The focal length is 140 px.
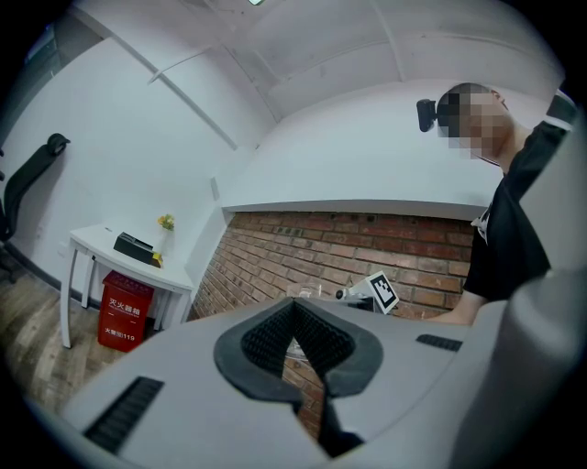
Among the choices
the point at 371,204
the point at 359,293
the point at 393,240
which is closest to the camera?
the point at 359,293

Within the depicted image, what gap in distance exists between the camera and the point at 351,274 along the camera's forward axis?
1.553 ft

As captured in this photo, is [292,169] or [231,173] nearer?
[292,169]

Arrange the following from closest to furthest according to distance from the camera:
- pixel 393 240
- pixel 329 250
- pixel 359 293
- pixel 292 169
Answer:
1. pixel 359 293
2. pixel 393 240
3. pixel 329 250
4. pixel 292 169

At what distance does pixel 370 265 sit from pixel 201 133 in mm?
1688

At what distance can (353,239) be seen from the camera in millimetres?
527

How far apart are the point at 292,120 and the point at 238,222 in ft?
4.343

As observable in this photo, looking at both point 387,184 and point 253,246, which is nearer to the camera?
point 387,184

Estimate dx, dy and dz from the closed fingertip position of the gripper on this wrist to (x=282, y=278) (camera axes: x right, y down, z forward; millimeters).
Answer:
(-59, 165, 541)

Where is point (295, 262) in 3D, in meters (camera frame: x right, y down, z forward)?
(0.015, 0.134, 0.640)

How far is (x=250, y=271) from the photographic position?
800 millimetres

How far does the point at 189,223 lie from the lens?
1.100 meters

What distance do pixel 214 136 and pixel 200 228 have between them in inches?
37.16

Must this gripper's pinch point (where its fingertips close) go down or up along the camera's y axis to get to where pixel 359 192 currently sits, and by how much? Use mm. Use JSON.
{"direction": "up", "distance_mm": 215}

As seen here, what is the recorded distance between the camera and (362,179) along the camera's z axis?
1.706ft

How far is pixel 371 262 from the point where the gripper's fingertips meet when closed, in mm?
441

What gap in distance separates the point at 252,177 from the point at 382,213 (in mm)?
987

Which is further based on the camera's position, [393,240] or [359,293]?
[393,240]

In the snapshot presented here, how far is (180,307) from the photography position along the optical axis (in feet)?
2.258

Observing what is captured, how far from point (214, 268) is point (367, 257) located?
3.668ft

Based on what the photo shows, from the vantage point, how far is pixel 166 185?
2.974 feet

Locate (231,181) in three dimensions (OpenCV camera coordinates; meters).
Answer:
(-0.581, -0.500, 1.216)

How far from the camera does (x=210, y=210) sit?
1.166 metres

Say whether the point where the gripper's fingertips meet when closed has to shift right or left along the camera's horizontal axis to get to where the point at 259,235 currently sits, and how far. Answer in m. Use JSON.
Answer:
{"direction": "left", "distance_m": 0.228}

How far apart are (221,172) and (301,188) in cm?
88.8

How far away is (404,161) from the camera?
0.450 metres

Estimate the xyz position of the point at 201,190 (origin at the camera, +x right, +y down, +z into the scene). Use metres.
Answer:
(-0.858, -0.406, 1.138)
